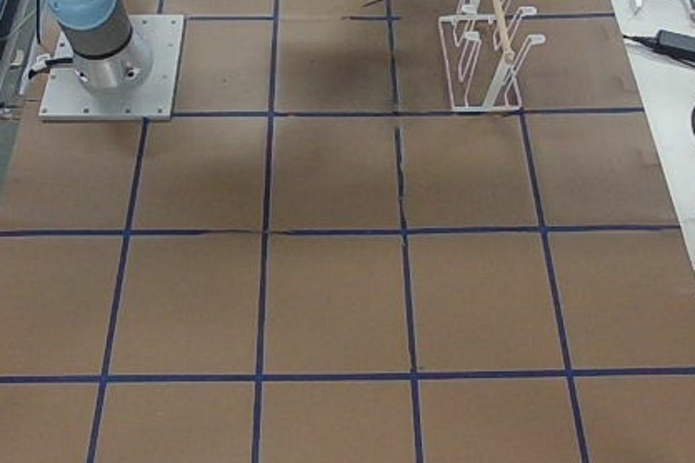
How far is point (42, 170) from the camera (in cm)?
112.1
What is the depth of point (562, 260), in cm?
103.0
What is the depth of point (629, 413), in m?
0.91
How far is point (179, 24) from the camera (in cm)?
127.6
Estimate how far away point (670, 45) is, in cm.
133.4
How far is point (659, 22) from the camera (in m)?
1.38
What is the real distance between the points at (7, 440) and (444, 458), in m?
0.64
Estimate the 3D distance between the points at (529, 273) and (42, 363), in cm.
78.9
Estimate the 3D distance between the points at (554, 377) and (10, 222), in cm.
93.4
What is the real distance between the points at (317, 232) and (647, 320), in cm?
54.8
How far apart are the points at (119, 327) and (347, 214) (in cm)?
41.6
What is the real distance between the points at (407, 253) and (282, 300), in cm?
22.3
